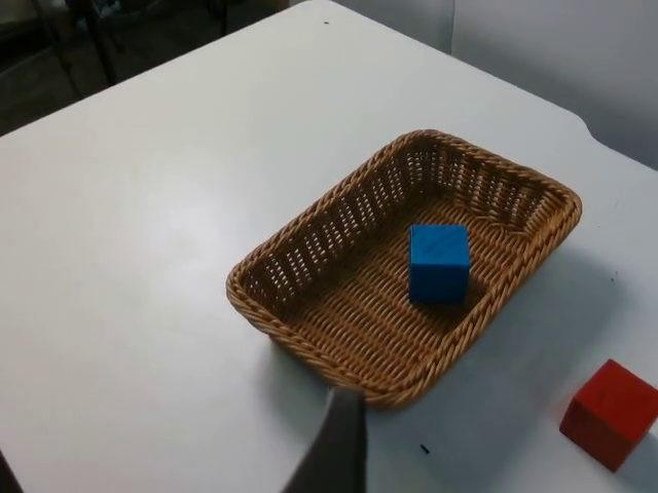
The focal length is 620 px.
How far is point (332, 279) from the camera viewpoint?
1.944 feet

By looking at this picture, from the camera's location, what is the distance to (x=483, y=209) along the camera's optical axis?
641 mm

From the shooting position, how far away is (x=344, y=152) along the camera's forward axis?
2.434ft

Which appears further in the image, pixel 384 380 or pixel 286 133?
pixel 286 133

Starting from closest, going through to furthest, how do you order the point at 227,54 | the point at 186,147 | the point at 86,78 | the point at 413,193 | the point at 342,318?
the point at 342,318 < the point at 413,193 < the point at 186,147 < the point at 227,54 < the point at 86,78

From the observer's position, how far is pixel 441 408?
0.51 m

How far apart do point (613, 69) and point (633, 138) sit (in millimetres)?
86

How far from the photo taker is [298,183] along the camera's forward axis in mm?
707

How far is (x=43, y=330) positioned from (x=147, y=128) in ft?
1.03

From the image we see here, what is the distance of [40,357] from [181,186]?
0.806 feet

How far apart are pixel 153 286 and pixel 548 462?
38.4cm

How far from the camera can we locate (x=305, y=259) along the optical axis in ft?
1.90

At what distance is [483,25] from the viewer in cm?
87.2

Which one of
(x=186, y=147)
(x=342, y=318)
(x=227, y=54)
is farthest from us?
(x=227, y=54)

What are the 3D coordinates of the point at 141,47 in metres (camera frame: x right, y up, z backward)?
(-0.711, 0.827, -2.409)

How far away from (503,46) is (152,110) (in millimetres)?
479

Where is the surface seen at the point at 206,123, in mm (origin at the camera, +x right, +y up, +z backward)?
(-154, 178, -794)

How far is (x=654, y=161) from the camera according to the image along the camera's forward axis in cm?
75.7

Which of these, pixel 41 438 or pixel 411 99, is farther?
pixel 411 99

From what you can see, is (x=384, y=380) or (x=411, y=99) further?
(x=411, y=99)

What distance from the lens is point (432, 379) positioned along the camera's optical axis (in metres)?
0.45

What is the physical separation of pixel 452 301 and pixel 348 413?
0.47 metres

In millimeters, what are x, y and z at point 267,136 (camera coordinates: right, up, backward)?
(-74, 158, -771)
